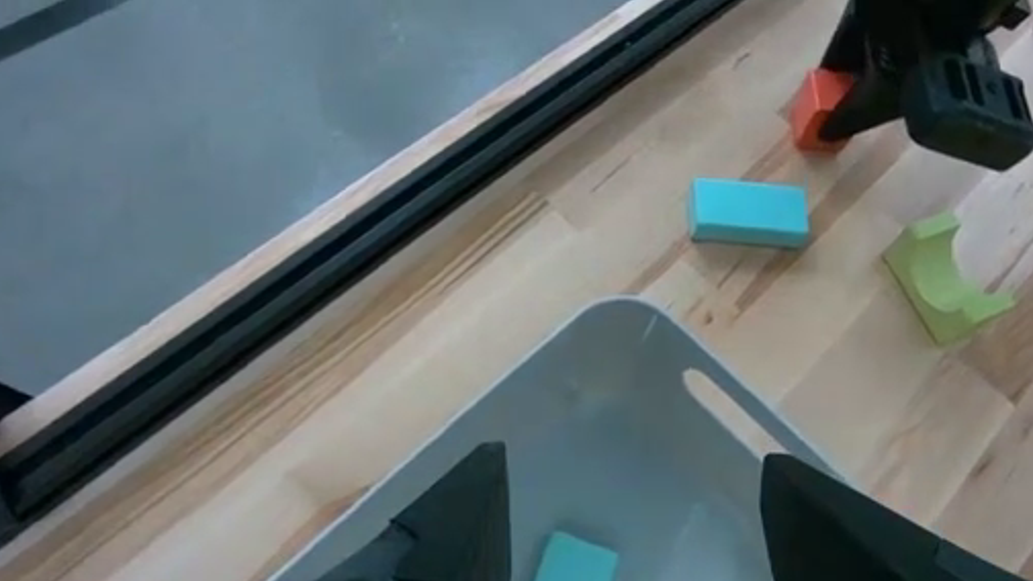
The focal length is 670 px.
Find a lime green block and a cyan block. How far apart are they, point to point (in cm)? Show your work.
Lime green block: at (956, 305), depth ≈ 33.6 cm
Cyan block: at (751, 213), depth ≈ 34.3 cm
Offset in the image plane ≈ 11.4 cm
Depth offset = 34.3 - 33.6 = 0.7 cm
Straight-line distance = √(offset in the image plane² + depth offset²) = √(11.4² + 0.7²) = 11.4 cm
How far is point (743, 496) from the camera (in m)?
0.282
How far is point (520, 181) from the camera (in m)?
0.348
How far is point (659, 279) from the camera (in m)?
0.340
